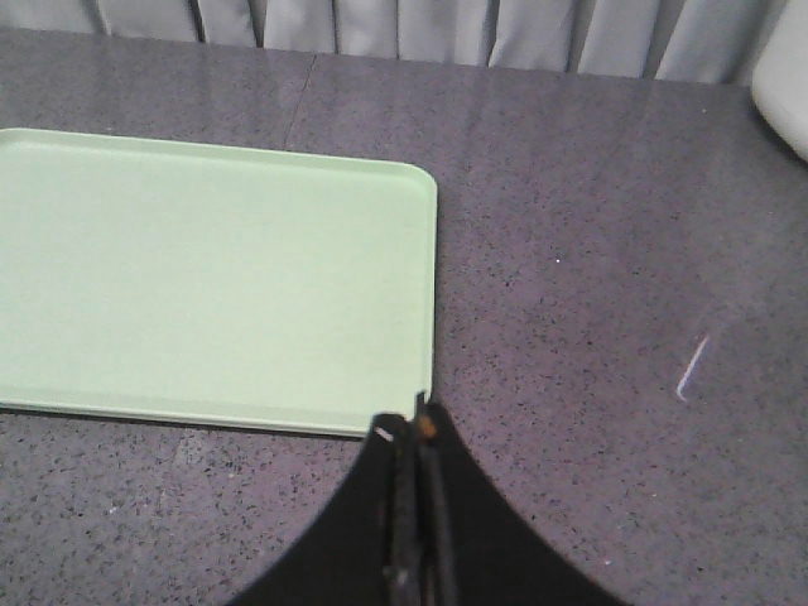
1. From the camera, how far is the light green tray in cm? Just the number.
40.9
